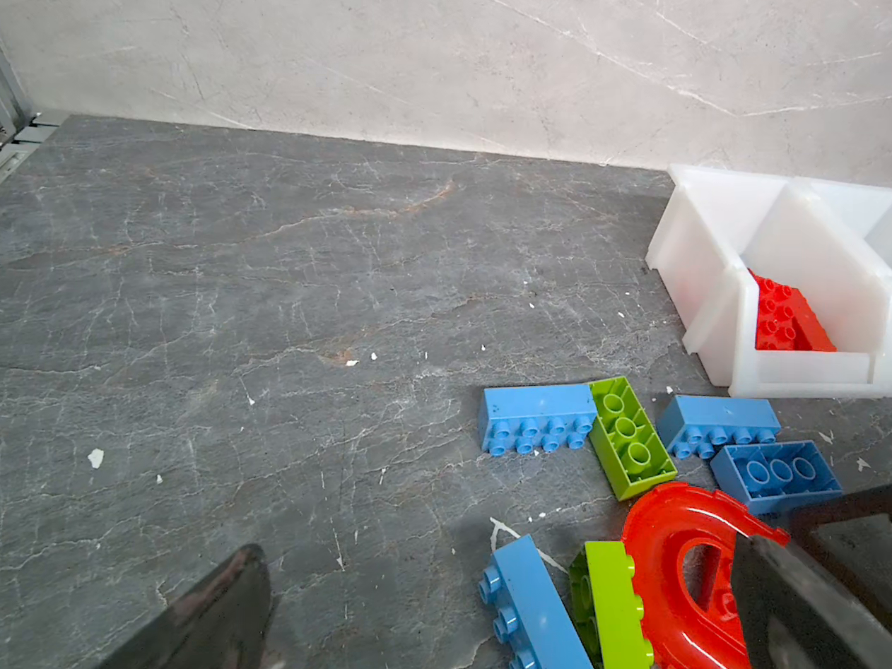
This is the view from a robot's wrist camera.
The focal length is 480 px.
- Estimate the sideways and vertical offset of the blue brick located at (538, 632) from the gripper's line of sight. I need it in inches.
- right: 0.5 inches, down: 4.3 inches
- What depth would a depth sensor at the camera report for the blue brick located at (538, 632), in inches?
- about 7.5 inches
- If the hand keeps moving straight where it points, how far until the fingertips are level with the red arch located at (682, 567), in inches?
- about 3.6 inches
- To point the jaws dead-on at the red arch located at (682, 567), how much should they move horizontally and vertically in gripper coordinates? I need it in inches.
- right: 3.4 inches, down: 4.9 inches
